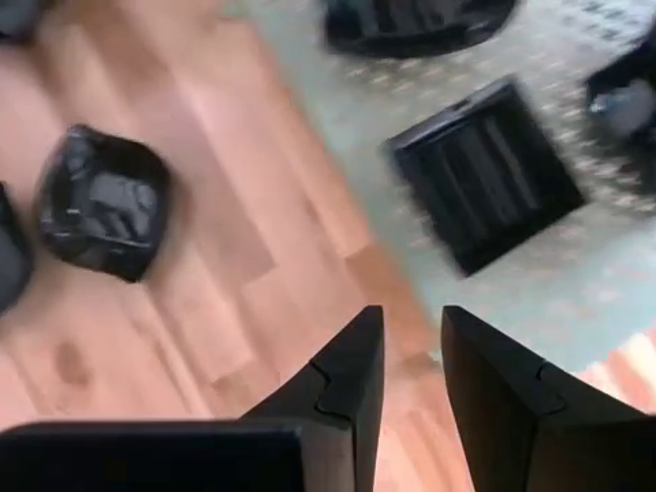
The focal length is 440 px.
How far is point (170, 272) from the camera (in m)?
0.309
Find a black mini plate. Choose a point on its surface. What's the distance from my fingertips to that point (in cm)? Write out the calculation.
Where the fingertips would meet: at (415, 322), depth ≈ 10.9 cm
Black mini plate: at (481, 168), depth ≈ 18.9 cm
Ahead = object depth − fingertip depth = 18.9 − 10.9 = 8.0 cm
Right of the fingertips ≈ 3.6 cm
Down from the fingertips ≈ -5.2 cm
Total distance = √(ahead² + right² + down²) = √(8.0² + 3.6² + (-5.2)²) = 10.2 cm
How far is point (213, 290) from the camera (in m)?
0.311
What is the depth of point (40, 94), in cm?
31.3
